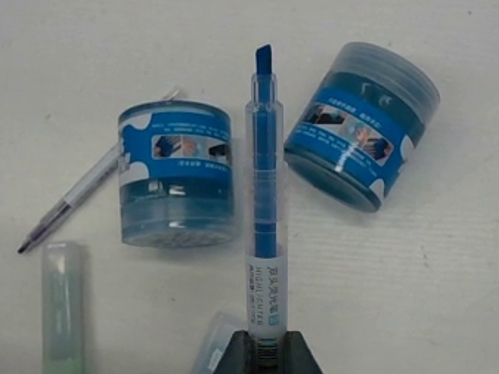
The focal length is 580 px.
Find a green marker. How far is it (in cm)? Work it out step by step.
Location: (62, 257)
Opposite edges: (44, 340), (82, 339)
Apparent size = sqrt((82 - 44)^2 + (340 - 339)^2) = 38 px
True size: about 2.2 cm
Distance = focal length * true size / apparent size = 580 * 2.2 / 38 = 33.6 cm
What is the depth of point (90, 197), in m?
0.368
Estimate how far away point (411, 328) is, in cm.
34.5
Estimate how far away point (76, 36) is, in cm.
37.9
